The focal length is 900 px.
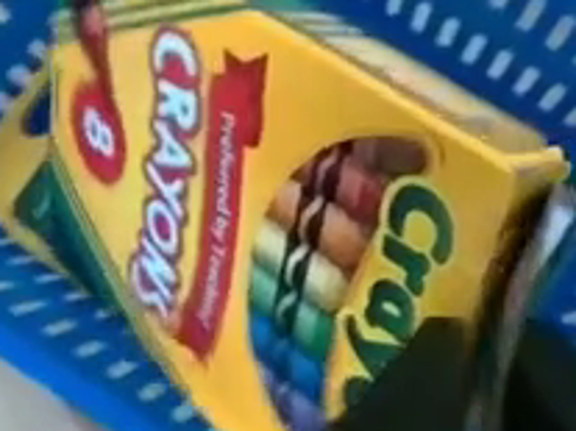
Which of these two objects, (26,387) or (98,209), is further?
(26,387)

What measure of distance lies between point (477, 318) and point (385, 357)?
0.016 m

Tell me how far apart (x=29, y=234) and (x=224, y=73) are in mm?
101

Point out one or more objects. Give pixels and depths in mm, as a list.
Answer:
- crayon box [246, 223]: 127 mm

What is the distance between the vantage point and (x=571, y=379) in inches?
3.30

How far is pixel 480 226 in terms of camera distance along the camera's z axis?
3.82 inches

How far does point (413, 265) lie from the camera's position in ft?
0.348

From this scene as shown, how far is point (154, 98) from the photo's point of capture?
0.447ft

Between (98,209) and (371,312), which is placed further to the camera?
(98,209)

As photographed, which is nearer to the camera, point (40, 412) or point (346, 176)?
point (346, 176)

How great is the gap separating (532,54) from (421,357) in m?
0.112

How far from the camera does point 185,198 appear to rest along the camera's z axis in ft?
0.444

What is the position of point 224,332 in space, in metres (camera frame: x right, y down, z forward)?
(-0.009, 0.017, 0.135)

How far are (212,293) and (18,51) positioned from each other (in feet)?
0.307

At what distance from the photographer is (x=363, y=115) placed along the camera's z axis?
0.107 meters

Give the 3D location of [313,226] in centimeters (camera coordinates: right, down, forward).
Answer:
(0.4, 0.1, 11.7)

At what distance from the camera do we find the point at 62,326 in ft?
0.566

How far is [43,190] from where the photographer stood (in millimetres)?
212
